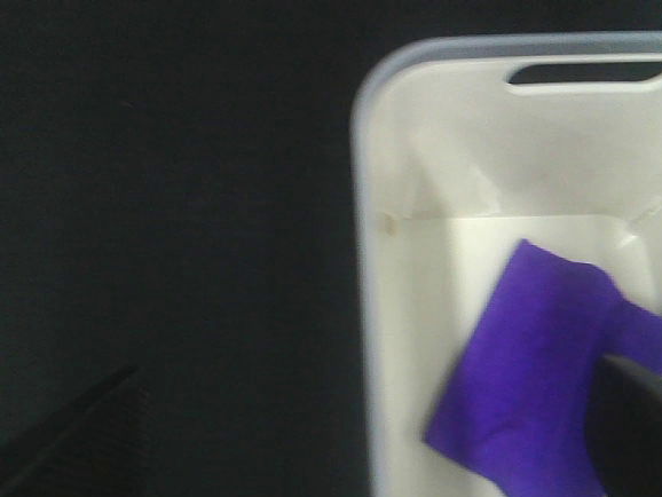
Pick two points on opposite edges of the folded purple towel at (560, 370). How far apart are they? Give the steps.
True size ≈ 17.6 cm
Opposite edges: (498, 488), (610, 278)
Size in pixels = √((610 - 498)² + (488 - 278)²) = 238 px
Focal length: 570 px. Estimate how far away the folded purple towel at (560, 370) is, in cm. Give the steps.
Distance = focal length × true size / size in pixels = 570 × 17.6 / 238 = 42.2 cm
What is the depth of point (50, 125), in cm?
46.7
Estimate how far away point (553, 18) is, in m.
0.50
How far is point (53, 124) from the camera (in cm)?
46.7
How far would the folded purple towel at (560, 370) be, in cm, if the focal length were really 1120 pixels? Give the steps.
Distance = focal length × true size / size in pixels = 1120 × 17.6 / 238 = 82.8 cm
